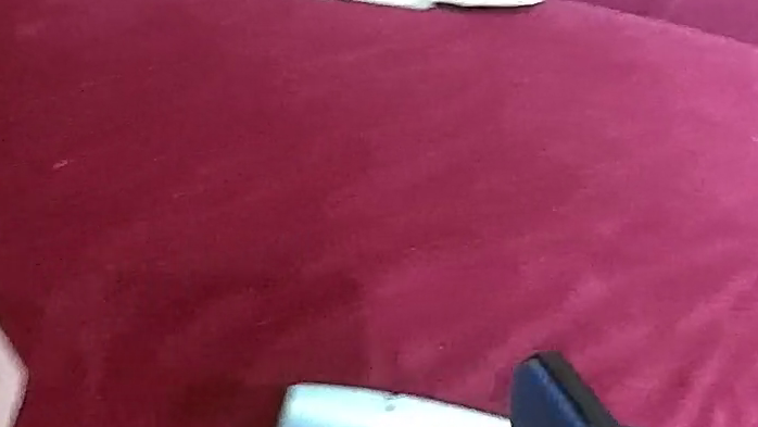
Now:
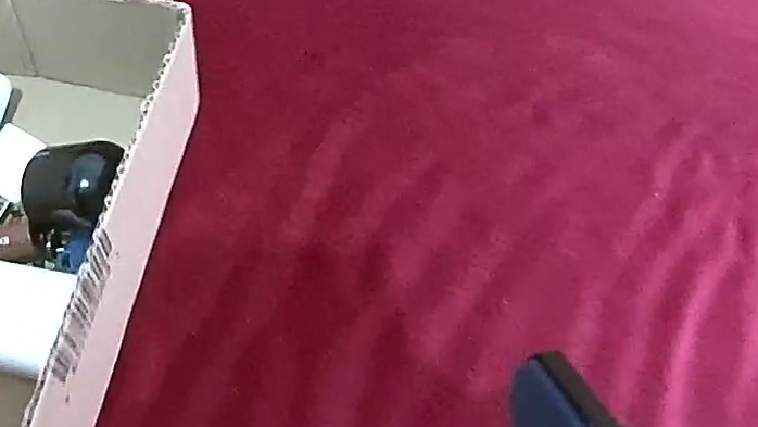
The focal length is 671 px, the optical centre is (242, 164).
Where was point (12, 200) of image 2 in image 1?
out of view
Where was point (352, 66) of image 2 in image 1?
[243, 318]
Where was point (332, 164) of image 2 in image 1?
out of view
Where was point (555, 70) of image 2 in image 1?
[530, 308]
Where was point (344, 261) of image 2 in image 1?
out of view
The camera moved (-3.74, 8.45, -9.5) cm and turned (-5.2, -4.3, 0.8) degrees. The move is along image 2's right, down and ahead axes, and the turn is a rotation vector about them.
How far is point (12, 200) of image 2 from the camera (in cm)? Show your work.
Match in image 1: out of view, so can't triangulate
Estimated depth ≈ 27.7 cm
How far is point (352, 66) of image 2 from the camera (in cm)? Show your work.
Match in image 1: (243, 318)
Lens distortion: small
With the camera's turn undone = (243, 318) rotated by (5.2, 4.3, -0.8) degrees = (295, 255)
Disparity in y = 255 − 66 = 189 px
Pixels from centre = 255 − 164 = 91 px
Depth = (focal length × move down − pixels from centre × move ahead) / disparity = (671 × 8.45 − 91 × (-9.5)) / 189 = (5669.95 − (-864.5)) / 189 = 6534.45 / 189 = 34.6 cm
